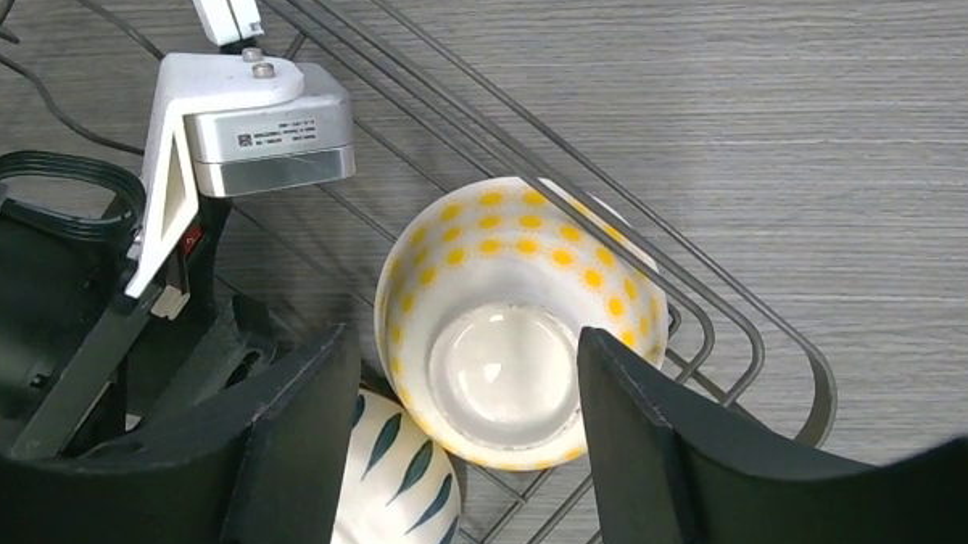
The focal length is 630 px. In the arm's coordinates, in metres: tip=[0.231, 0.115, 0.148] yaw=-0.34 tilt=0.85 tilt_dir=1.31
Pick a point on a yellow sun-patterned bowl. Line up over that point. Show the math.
Yellow sun-patterned bowl: pixel (492, 282)
Spot straight below the gripper: (483, 317)
Error right in the picture ≈ 0.002 m
Error up in the picture ≈ 0.011 m
Picture right, in the arm's axes = (cos(yaw), sin(yaw)) = (cos(-0.34), sin(-0.34)) = (0.943, -0.333)
Picture up, in the arm's axes = (-sin(yaw), cos(yaw)) = (0.333, 0.943)
Move = error right · picture right + error up · picture up = 0.002 · (0.943, -0.333) + 0.011 · (0.333, 0.943) = (0.006, 0.010) m
Goal = tip + move = (0.231, 0.115) + (0.006, 0.010) = (0.237, 0.125) m
Distance to move = √(0.006² + 0.010²) = 0.012 m
Already lined up (within 0.02 m)? 0.012 < 0.02, so yes
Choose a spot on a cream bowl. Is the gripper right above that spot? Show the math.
Cream bowl: pixel (398, 515)
Spot straight below the gripper: (483, 317)
Error right in the picture ≈ -0.032 m
Error up in the picture ≈ -0.075 m
Picture right, in the arm's axes = (cos(yaw), sin(yaw)) = (cos(-0.34), sin(-0.34)) = (0.943, -0.333)
Picture up, in the arm's axes = (-sin(yaw), cos(yaw)) = (0.333, 0.943)
Move = error right · picture right + error up · picture up = -0.032 · (0.943, -0.333) + (-0.075) · (0.333, 0.943) = (-0.055, -0.060) m
Goal = tip + move = (0.231, 0.115) + (-0.055, -0.060) = (0.176, 0.055) m
Distance to move = √((-0.055)² + (-0.060)²) = 0.081 m
Lined up (within 0.02 m)? 0.081 ≥ 0.02, so no
